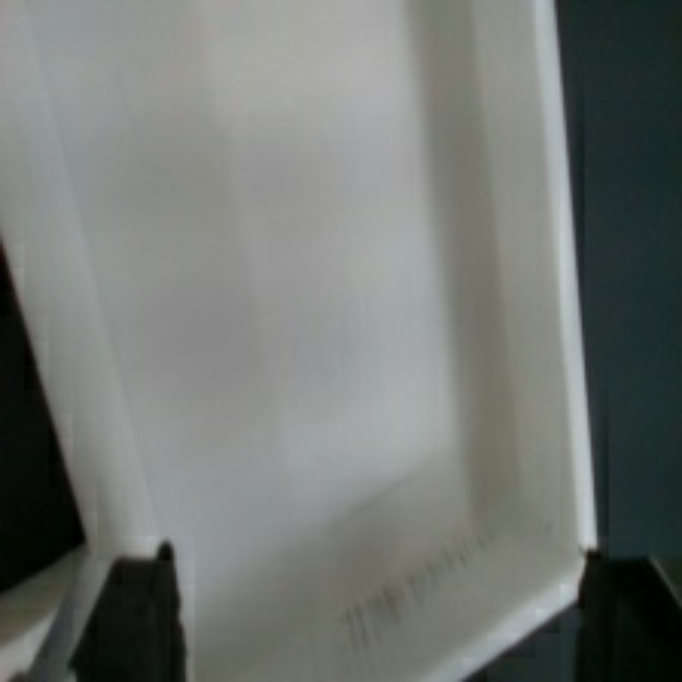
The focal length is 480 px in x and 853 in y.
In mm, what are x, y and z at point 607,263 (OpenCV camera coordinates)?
(129, -20, 239)

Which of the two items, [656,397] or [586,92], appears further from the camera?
[656,397]

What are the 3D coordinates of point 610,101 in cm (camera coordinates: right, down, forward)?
(12.4, -6.2, 22.7)

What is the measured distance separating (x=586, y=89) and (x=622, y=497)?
12.6cm

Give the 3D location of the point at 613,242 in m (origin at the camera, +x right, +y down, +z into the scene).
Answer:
(0.132, -0.026, 0.238)

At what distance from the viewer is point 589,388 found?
0.809 ft

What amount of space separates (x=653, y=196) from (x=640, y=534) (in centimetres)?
10.5

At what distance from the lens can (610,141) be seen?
0.755ft

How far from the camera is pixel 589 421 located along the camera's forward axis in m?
0.250

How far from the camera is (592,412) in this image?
0.819 feet

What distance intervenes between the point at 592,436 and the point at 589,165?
79 mm

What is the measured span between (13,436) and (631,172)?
27.7cm

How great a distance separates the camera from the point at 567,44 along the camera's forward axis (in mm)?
218

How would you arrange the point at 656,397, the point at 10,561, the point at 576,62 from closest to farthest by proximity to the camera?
1. the point at 10,561
2. the point at 576,62
3. the point at 656,397

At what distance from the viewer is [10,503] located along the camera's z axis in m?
0.184

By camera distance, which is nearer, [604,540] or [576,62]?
[576,62]

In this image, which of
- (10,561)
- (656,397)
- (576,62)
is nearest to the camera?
(10,561)

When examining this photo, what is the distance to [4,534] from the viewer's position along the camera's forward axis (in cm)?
18.5

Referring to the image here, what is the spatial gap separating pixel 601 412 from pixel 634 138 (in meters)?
0.078

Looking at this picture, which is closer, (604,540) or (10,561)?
(10,561)

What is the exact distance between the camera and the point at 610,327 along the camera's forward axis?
0.802 ft

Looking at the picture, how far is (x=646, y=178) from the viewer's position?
23.7 cm

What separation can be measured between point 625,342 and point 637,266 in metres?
0.022
